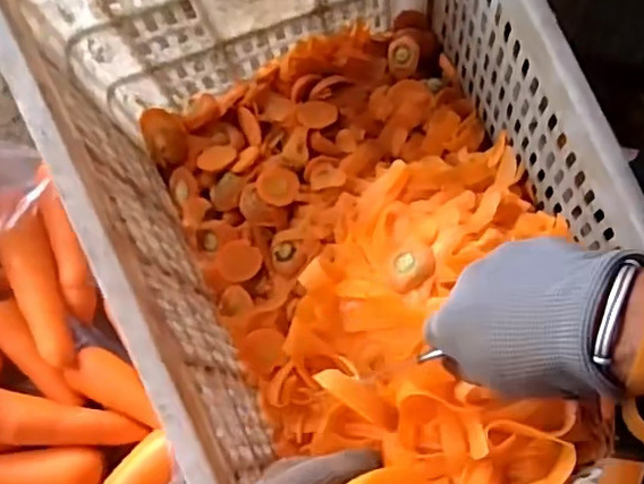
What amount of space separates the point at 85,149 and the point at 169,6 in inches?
6.69

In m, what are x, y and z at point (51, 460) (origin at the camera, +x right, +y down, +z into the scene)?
(-0.236, 0.208, 0.683)

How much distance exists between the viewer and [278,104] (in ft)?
2.366

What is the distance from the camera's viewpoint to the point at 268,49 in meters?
0.736

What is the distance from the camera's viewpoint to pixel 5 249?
714mm

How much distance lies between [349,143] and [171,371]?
0.293 m

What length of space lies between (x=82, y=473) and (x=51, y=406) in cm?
6.7

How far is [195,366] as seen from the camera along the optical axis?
50.6 cm

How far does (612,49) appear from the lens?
2.262 feet

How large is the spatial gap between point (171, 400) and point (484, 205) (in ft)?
0.960

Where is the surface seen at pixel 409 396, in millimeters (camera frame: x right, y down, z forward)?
(70, 120, 513)

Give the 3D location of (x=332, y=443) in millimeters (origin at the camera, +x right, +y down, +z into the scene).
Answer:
(12, 170, 563)

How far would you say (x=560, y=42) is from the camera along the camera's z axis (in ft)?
1.546

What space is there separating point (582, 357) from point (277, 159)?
1.532 ft

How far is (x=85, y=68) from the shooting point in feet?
2.163

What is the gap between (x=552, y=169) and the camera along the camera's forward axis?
1.771 ft

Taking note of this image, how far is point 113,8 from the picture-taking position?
2.048 ft
